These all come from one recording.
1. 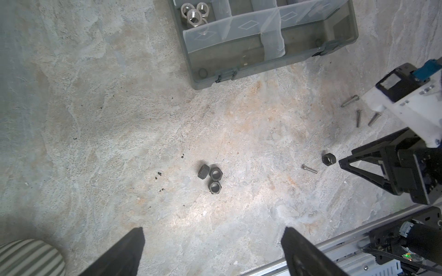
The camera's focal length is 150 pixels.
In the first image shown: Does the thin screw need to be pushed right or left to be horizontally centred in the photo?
left

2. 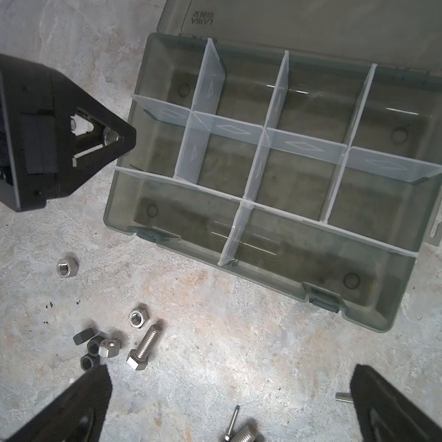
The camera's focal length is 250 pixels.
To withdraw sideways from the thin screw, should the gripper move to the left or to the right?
right

